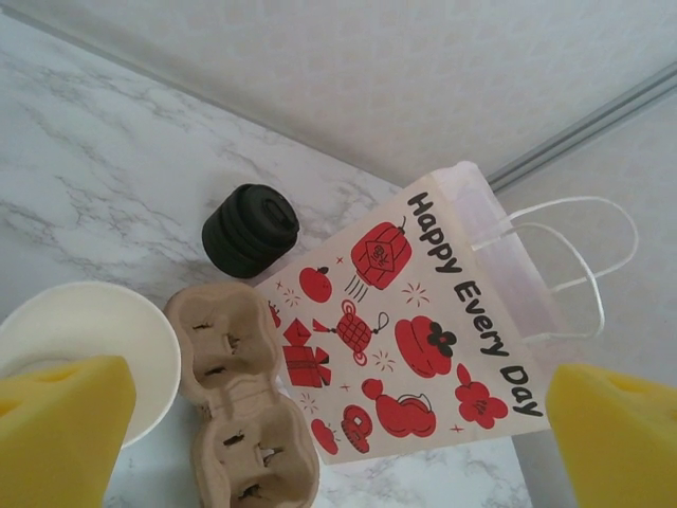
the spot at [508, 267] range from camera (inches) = 14.3
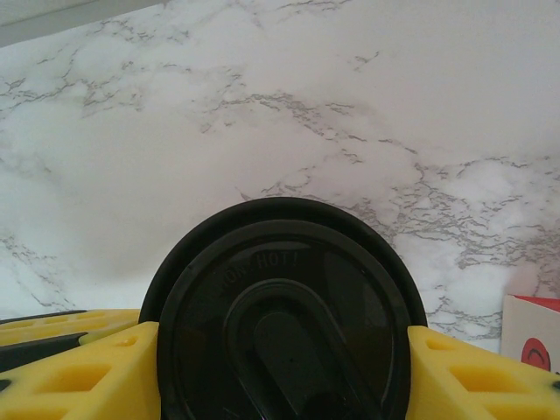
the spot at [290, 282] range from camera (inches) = 3.7
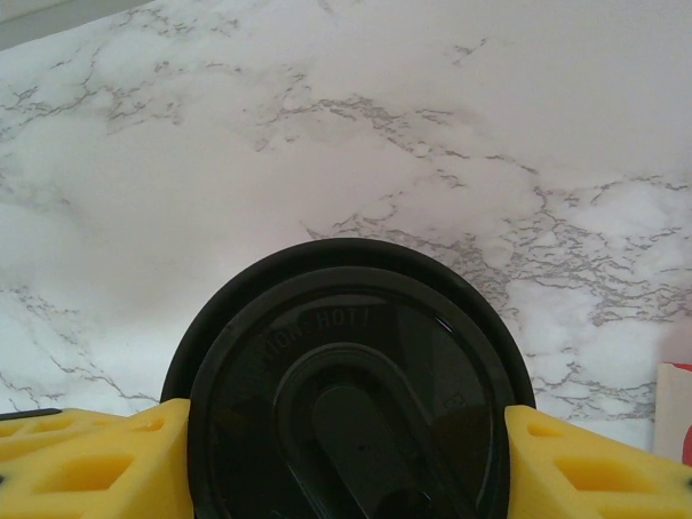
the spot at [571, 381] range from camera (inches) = 6.4
